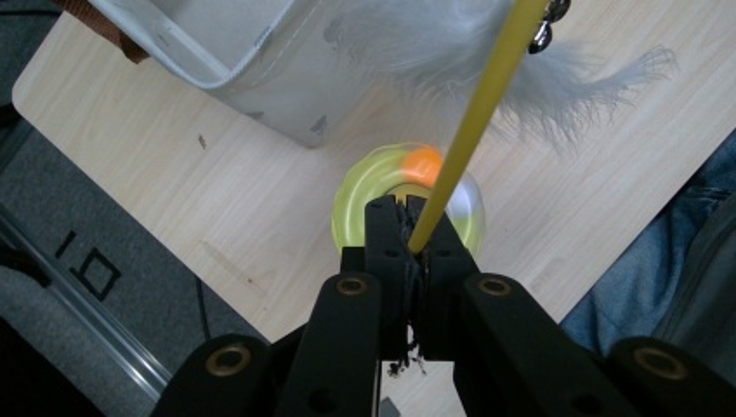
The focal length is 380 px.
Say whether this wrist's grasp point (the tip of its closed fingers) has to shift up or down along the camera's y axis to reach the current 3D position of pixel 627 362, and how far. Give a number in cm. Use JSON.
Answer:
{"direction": "down", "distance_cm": 1.7}

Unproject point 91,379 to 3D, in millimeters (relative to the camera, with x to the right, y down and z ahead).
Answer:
(-822, 514, 1113)

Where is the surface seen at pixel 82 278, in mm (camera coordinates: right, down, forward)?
(-849, 213, 1114)

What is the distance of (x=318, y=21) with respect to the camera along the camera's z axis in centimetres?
20.4

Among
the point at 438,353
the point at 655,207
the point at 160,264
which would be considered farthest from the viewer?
the point at 160,264

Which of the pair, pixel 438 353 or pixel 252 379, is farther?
pixel 438 353

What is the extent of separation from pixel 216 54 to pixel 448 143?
0.250 meters

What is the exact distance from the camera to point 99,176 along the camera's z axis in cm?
40.3

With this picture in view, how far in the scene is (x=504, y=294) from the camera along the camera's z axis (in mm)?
72

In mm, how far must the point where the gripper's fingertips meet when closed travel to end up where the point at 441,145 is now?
256

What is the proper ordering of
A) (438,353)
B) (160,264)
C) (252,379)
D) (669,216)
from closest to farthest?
1. (252,379)
2. (438,353)
3. (669,216)
4. (160,264)

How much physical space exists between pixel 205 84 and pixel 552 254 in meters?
0.311

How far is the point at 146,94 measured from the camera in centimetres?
39.5

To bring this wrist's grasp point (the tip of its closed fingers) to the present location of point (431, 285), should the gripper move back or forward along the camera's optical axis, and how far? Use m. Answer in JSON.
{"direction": "back", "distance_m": 0.026}

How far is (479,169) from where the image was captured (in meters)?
0.348

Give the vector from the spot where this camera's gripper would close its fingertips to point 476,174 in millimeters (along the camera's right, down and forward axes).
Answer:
(92, -37, 236)

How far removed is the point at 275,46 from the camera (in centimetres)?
18.6

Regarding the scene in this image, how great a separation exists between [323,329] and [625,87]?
0.382m

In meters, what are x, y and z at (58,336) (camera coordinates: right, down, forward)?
(-0.930, 0.388, 1.125)

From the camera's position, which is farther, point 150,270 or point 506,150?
point 150,270

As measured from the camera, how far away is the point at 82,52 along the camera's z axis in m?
0.406

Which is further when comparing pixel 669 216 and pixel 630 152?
pixel 669 216

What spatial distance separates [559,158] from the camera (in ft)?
1.113

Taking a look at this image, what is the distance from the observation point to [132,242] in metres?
1.091

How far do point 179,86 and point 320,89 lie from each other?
0.666 feet

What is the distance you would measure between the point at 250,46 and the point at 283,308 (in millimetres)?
263

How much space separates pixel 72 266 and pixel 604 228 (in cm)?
135.9
